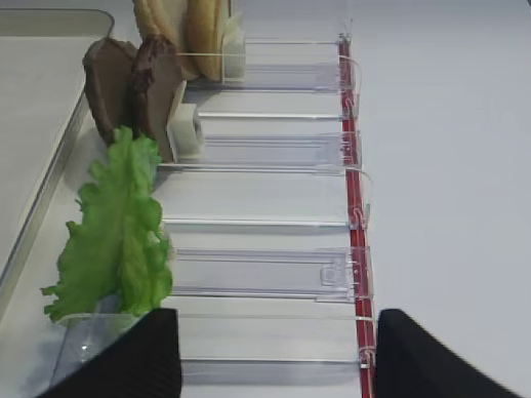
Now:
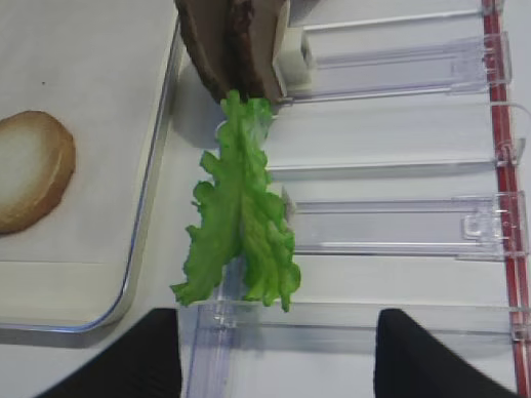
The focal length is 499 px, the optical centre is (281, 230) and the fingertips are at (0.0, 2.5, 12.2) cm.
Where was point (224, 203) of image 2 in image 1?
[107, 209]
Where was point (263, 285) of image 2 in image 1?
[136, 304]
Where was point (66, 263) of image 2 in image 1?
out of view
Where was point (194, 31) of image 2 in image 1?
[97, 88]
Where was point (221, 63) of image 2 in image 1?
[119, 120]
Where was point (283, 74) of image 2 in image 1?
[175, 141]
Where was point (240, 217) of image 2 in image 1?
[120, 246]
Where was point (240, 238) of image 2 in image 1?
[118, 273]
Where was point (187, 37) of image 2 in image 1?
[90, 92]
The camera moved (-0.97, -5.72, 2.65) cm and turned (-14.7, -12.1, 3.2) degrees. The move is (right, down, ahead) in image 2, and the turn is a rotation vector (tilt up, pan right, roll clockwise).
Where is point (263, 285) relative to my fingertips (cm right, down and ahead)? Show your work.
In image 1: (136, 304)
Lens distortion: small
Corrected for the turn = (136, 304) rotated by (14.7, 12.1, -3.2) degrees = (247, 179)
Parallax in y = 179 - 285 = -106 px
Pixels from centre = 179 - 230 = -51 px
Depth = (focal length × move down - pixels from centre × move ahead) / parallax = (499 × (-5.72) - (-51) × 2.65) / (-106) = (-2854.28 - (-135.15)) / (-106) = -2719.13 / (-106) = 25.7 cm
Right of the camera = (x - centre x) × depth / focal length = (263 - 281) × 25.7 / 499 = -0.9 cm
Down from the camera = (y - centre y) × depth / focal length = (285 - 230) × 25.7 / 499 = 2.8 cm
Offset = (right, down, depth) - fingertips = (-0.9, 2.8, 25.7) - (0.0, 2.5, 12.2) = (-0.9, 0.3, 13.5) cm
Between the fingers? no
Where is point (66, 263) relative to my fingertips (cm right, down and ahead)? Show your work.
In image 1: out of view, so can't triangulate
Depth by eye ≈ 34.6 cm
Right of the camera = (x - centre x) × depth / focal length = (66 - 281) × 34.6 / 499 = -14.9 cm
Down from the camera = (y - centre y) × depth / focal length = (263 - 230) × 34.6 / 499 = 2.3 cm
Offset = (right, down, depth) - fingertips = (-14.9, 2.3, 34.6) - (0.0, 2.5, 12.2) = (-14.9, -0.2, 22.4) cm
Between the fingers? no
